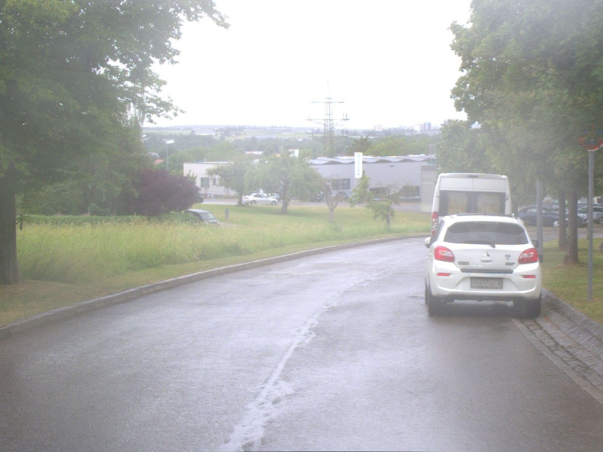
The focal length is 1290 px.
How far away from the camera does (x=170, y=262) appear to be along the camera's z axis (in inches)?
1112

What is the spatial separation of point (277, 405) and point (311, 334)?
19.4 ft

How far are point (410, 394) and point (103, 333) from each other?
5.93 metres

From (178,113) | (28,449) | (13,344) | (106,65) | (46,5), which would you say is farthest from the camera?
(178,113)

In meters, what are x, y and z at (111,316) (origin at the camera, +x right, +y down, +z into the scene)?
(-2.67, 1.26, 18.17)

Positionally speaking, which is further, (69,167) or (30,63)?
(69,167)

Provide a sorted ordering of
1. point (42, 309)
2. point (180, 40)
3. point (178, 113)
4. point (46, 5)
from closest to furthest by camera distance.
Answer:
point (46, 5), point (42, 309), point (180, 40), point (178, 113)

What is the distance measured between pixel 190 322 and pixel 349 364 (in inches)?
175

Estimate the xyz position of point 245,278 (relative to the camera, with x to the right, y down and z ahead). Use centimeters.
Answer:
(-120, 112, 2804)

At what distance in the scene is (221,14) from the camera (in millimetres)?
19158

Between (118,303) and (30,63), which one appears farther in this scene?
(118,303)

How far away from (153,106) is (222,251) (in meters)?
10.7

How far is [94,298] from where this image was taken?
19674 mm

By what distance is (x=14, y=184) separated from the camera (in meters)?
20.3

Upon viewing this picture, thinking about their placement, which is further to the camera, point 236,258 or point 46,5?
point 236,258

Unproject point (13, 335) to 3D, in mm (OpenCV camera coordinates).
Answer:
(-3233, 1215, 14524)

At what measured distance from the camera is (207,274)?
89.5 ft

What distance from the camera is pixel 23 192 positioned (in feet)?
66.4

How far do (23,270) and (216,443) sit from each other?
12534 millimetres

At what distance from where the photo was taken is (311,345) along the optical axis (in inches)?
580

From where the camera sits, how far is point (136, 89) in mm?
19744

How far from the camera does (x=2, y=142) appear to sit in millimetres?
17769

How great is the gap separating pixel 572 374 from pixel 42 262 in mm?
12892
